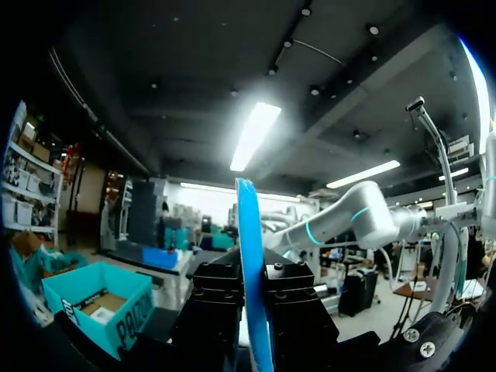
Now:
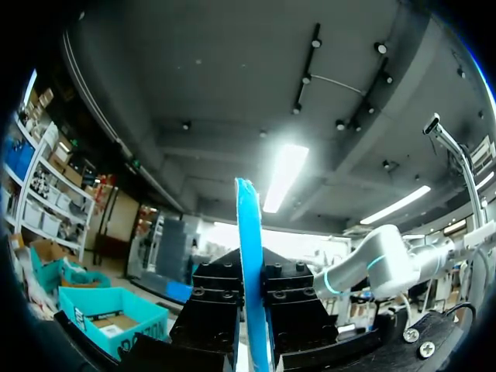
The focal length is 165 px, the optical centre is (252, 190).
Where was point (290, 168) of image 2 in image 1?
[260, 127]
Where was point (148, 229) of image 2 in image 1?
[116, 196]
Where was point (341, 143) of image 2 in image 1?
[313, 108]
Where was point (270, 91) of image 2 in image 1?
[247, 51]
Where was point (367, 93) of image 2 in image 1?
[348, 65]
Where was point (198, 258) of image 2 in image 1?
[169, 220]
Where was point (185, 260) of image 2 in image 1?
[157, 223]
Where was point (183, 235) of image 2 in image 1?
[153, 198]
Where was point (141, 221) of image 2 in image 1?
[108, 189]
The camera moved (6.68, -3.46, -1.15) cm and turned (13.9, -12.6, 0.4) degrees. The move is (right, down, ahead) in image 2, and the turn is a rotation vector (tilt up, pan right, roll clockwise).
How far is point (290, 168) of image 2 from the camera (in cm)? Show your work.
In image 1: (260, 127)
Lens distortion: small
Corrected for the turn = (260, 127) rotated by (-13.9, 12.6, -0.4) degrees = (296, 168)
Disparity in x = 296 - 290 = 6 px, too small to triangulate
Depth: about 232.6 cm
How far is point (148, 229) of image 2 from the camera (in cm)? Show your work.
In image 1: (116, 196)
Lens distortion: too large to triangulate
Depth: about 405.9 cm
